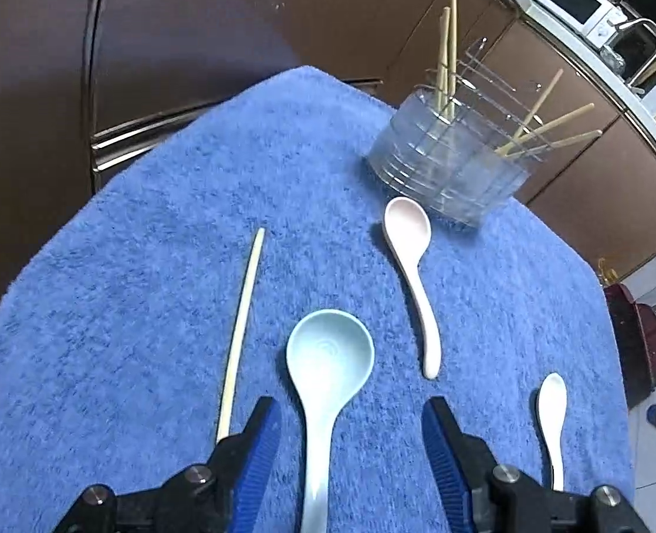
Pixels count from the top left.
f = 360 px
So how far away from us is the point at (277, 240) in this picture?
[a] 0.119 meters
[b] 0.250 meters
b
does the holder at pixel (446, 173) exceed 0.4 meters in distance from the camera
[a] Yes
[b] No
b
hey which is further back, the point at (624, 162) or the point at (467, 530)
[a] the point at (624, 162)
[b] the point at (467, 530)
a
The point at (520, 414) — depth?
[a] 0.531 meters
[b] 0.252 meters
b
